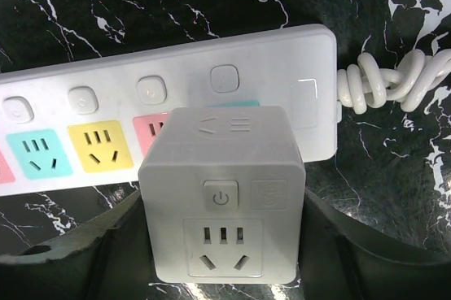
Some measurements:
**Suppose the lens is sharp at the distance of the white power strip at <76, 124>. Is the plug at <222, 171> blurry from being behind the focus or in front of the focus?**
in front of the focus

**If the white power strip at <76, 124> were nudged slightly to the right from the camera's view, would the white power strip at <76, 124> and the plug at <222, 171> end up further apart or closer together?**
closer together

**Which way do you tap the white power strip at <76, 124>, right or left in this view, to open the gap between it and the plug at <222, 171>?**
left

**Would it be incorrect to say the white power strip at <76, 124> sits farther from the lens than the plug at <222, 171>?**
no

